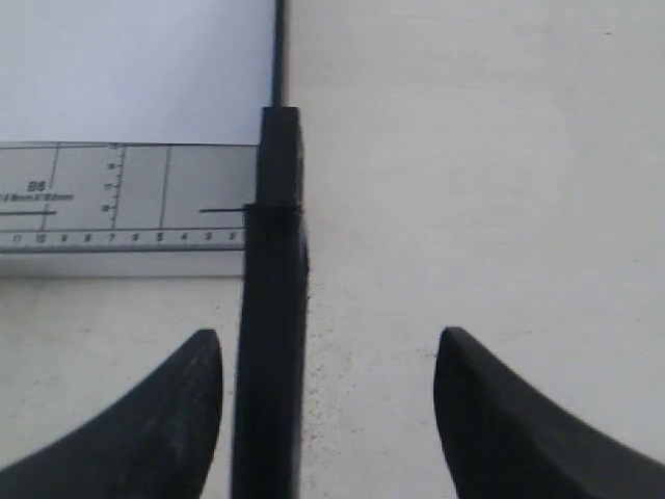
direct distance the surface at (x=403, y=115)–the surface at (x=54, y=290) (centimetres)	19.5
the surface at (x=453, y=440)–the surface at (x=160, y=236) distance (centimetres)	15.1
closest between the surface at (x=453, y=440) and the surface at (x=160, y=236)	surface at (x=453, y=440)
farther from camera (the surface at (x=115, y=414) vs the surface at (x=403, y=115))	surface at (x=403, y=115)
depth to the surface at (x=580, y=395) (centimetres)	21.9
lens-to-surface at (x=185, y=175) distance (centimetres)	22.3
